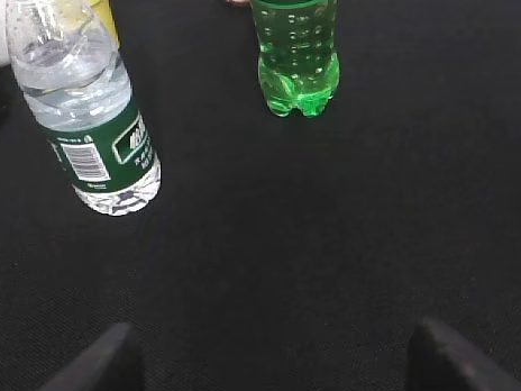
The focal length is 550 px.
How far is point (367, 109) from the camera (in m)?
0.406
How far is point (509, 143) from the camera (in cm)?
37.7
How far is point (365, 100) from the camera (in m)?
0.413
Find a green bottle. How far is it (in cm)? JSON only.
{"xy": [295, 28], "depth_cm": 34.9}
